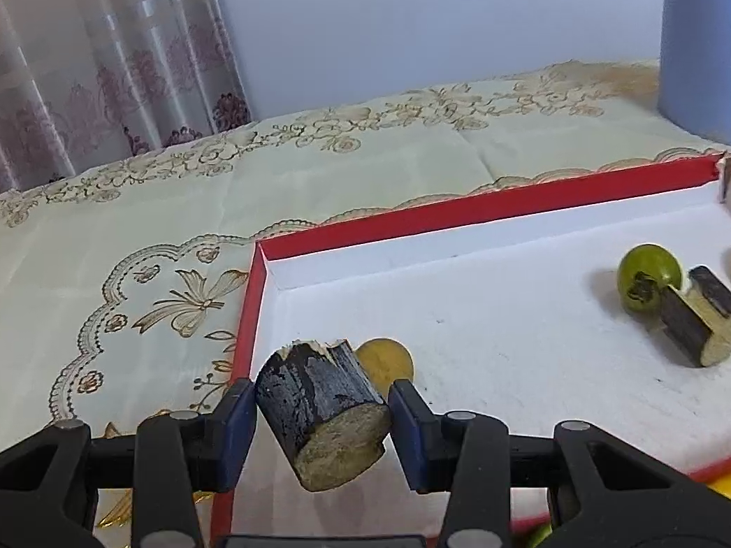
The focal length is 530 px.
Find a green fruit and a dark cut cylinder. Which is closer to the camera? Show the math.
Green fruit: at (646, 268), depth ≈ 21.2 cm
Dark cut cylinder: at (328, 416), depth ≈ 12.7 cm
Comparison: 12.7 < 21.2
Closer to the camera: dark cut cylinder
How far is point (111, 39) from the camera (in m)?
0.970
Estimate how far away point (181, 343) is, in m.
0.290
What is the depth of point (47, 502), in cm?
6.6
